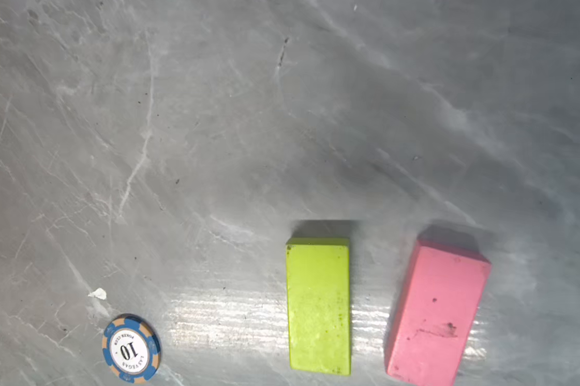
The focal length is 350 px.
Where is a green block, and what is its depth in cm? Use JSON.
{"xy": [316, 256], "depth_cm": 16.3}
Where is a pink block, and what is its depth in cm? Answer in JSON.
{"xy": [447, 271], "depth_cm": 14.8}
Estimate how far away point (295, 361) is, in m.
0.173
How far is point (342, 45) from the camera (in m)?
0.159
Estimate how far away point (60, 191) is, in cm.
21.3
